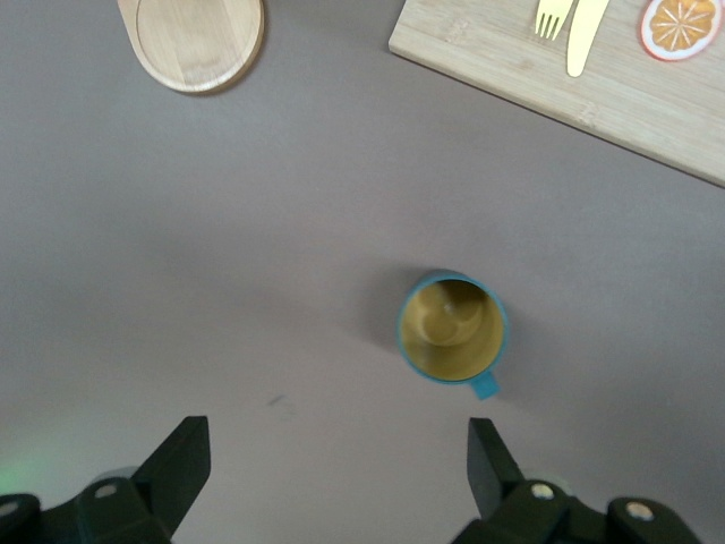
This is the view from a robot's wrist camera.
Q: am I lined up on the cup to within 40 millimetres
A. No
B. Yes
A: A. No
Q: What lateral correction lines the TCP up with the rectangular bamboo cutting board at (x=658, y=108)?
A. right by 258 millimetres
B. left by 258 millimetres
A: A. right by 258 millimetres
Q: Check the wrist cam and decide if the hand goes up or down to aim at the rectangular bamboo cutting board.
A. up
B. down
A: A. up
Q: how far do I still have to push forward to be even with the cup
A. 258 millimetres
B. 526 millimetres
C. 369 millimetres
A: A. 258 millimetres
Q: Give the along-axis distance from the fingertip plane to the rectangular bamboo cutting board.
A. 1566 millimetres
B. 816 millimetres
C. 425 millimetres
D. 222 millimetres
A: D. 222 millimetres
